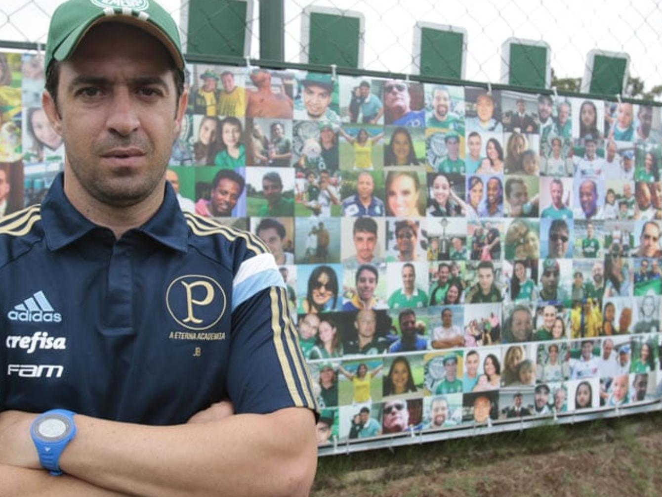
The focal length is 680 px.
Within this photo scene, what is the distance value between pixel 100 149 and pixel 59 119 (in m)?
0.14

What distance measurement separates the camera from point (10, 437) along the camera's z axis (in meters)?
1.16

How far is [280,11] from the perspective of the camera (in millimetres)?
2523

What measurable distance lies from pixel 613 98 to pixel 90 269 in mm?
2677

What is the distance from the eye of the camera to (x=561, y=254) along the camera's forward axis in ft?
10.1

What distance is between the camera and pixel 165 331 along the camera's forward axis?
4.23 feet

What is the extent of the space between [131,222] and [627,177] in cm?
260

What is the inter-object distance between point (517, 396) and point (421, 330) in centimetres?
59

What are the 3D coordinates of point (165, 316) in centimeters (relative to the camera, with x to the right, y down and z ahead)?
(-32, 13, 130)

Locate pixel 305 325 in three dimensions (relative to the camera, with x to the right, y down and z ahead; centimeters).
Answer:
(-10, 29, 256)

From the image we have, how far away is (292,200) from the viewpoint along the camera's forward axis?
2.55 meters

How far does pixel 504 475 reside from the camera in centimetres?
287

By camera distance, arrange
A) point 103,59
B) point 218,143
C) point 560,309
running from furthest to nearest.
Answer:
point 560,309
point 218,143
point 103,59

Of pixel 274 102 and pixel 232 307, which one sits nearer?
pixel 232 307

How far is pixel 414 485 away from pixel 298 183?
1.30 meters

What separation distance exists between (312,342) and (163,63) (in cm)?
144

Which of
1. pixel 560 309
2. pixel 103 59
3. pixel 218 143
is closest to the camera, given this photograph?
pixel 103 59

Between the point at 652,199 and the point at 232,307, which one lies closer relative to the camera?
the point at 232,307

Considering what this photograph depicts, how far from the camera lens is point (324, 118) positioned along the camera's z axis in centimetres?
260

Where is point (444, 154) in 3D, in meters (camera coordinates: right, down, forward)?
(0.47, -0.39, 2.81)

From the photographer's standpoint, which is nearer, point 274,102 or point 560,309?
point 274,102

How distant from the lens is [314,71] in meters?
2.58

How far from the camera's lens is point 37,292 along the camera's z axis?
4.10ft
